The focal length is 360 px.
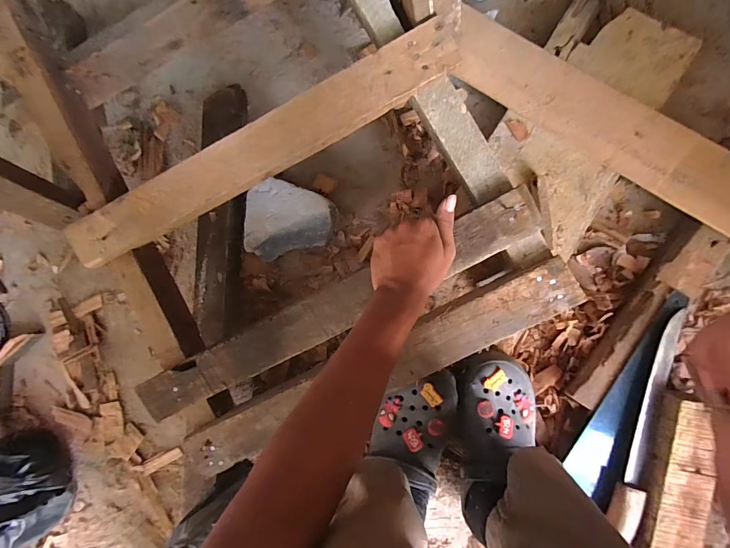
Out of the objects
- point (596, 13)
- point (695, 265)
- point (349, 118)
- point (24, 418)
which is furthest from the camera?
point (24, 418)

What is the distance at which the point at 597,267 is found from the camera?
53.9cm

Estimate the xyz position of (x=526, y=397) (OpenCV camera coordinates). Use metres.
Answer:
(0.218, 0.167, 0.491)

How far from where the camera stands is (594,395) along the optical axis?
50.0cm

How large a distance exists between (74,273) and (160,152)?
0.276 m

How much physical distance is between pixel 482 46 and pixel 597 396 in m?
0.533

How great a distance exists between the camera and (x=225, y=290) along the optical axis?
591mm

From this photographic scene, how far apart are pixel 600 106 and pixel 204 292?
2.138 ft

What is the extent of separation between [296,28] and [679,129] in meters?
0.618

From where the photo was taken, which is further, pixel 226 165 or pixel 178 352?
pixel 178 352

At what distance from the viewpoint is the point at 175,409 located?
47.6cm

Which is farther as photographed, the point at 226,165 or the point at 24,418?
the point at 24,418

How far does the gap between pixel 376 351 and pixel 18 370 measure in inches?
29.05

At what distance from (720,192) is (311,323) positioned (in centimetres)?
56.8

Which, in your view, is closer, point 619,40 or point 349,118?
point 349,118

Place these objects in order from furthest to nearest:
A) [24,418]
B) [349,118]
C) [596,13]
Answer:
1. [24,418]
2. [596,13]
3. [349,118]

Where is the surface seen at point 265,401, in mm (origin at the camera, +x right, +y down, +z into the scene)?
(-131, 167, 480)

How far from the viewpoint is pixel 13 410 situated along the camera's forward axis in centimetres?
65.3

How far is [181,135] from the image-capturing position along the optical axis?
665 mm

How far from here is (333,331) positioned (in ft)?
1.503

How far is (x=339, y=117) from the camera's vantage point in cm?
42.4

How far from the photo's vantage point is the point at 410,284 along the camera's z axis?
1.301 ft

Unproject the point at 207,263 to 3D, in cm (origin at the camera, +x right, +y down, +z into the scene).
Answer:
(-25.3, -1.7, 58.7)
